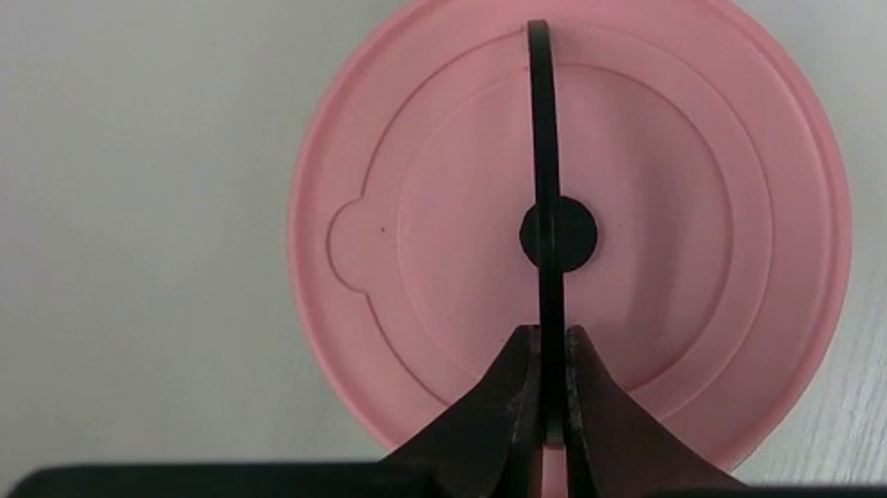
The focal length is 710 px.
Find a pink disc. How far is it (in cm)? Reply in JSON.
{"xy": [704, 163], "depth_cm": 15.7}
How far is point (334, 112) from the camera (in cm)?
15.4
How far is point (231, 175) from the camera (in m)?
0.247
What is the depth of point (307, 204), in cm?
15.5
